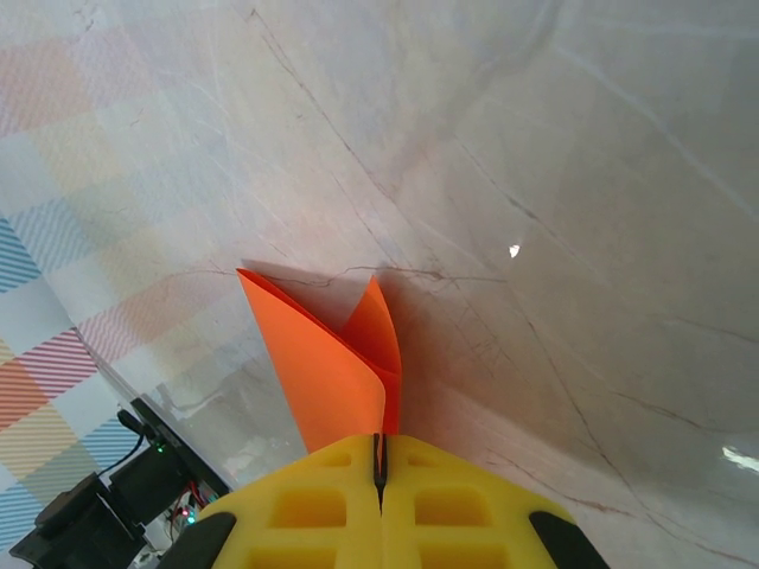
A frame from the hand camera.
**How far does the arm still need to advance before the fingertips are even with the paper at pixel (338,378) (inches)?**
Around 1.2 in.

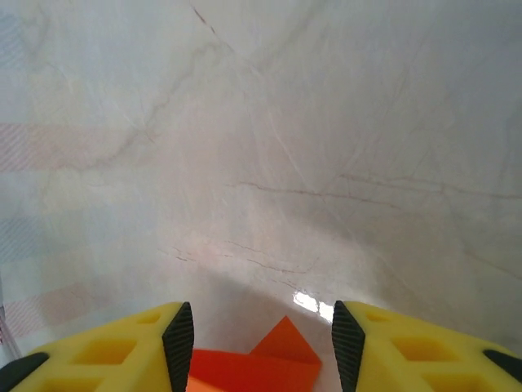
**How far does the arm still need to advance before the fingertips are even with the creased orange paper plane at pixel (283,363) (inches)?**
Around 0.4 in.

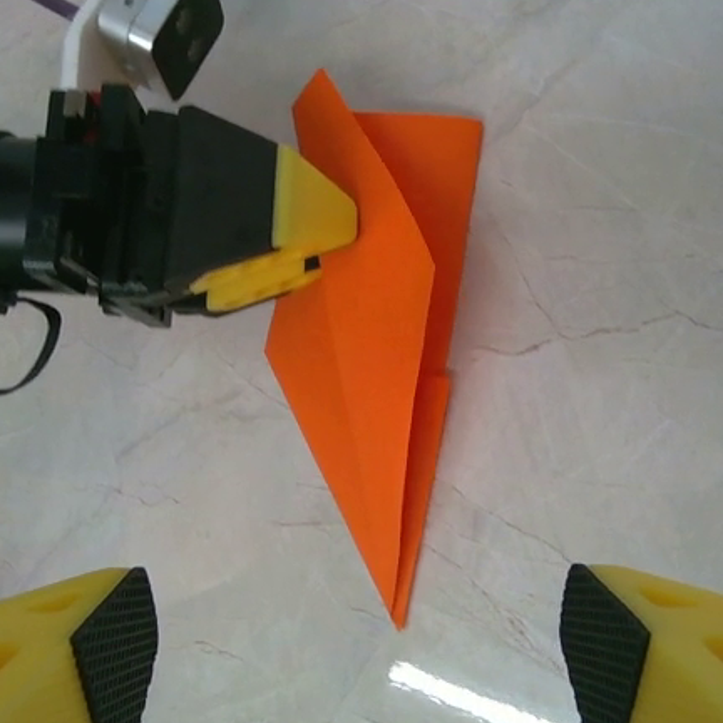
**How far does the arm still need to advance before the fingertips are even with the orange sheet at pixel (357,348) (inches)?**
Around 5.8 in.

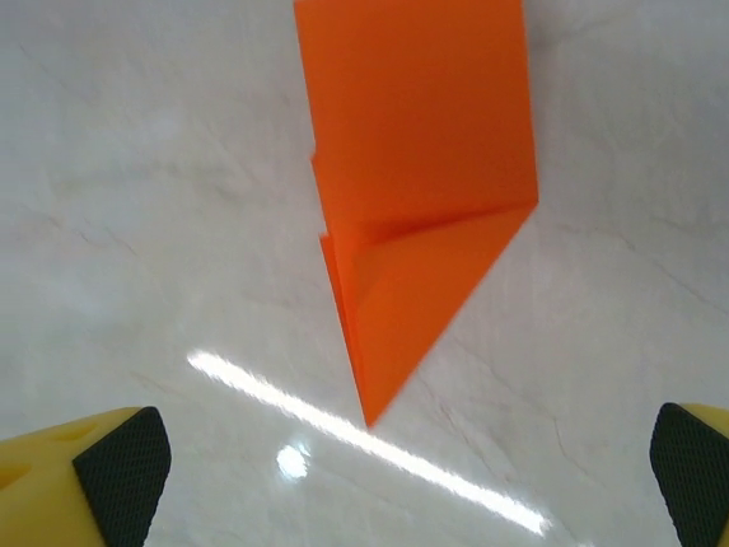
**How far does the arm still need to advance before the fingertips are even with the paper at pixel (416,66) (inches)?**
Around 6.2 in.

